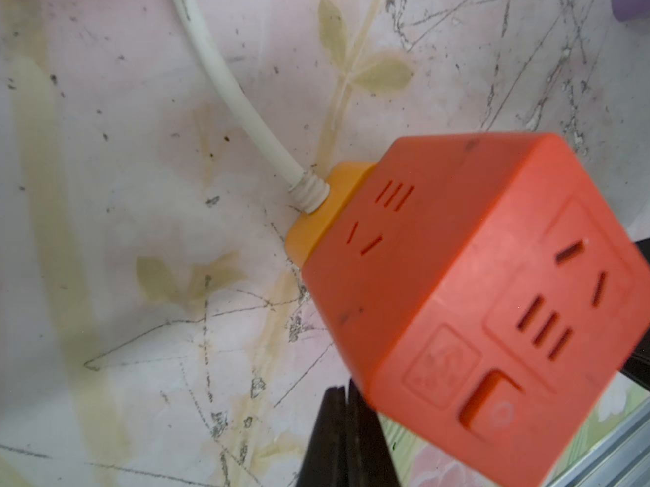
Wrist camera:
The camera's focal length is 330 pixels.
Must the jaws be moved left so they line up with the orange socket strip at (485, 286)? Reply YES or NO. NO
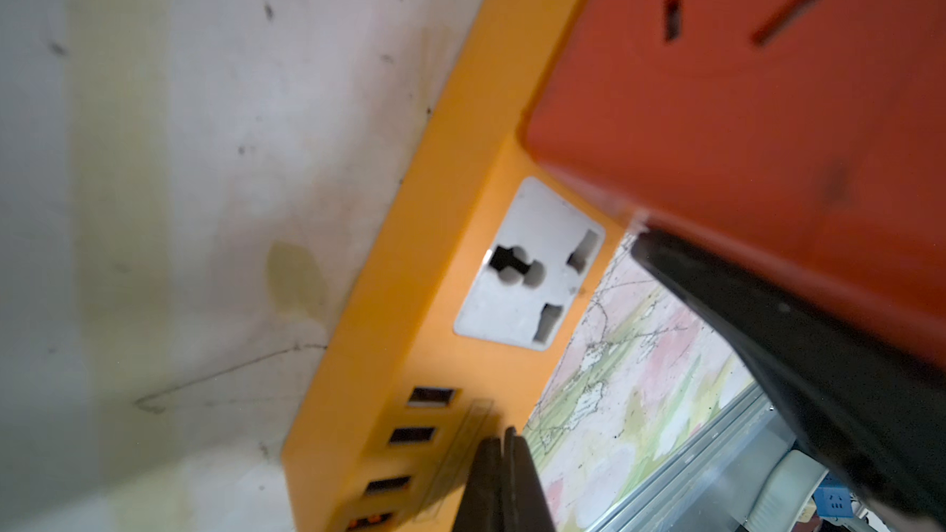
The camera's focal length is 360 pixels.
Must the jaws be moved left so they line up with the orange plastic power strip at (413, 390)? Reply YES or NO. YES
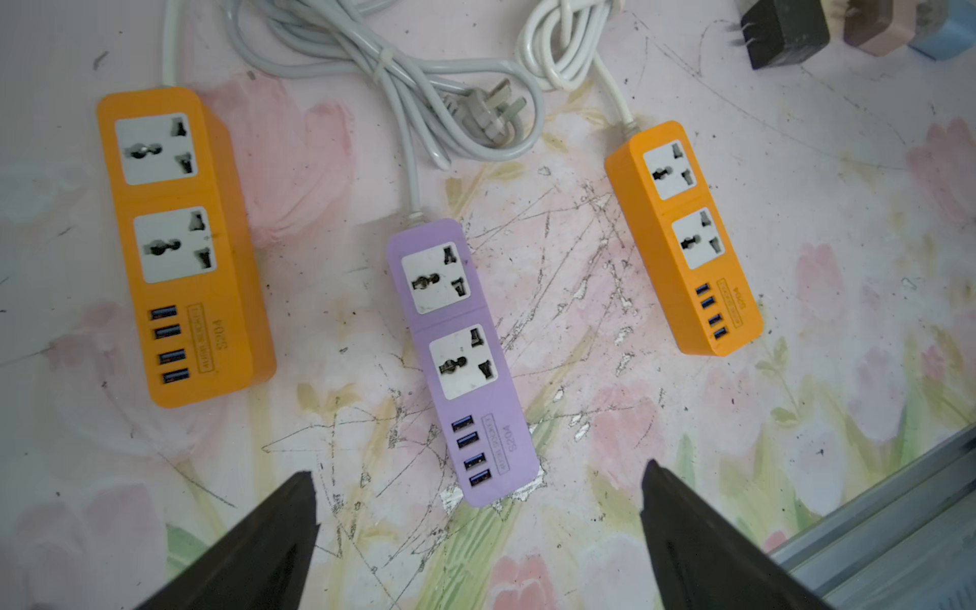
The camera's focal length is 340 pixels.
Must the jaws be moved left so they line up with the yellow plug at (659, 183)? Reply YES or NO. NO
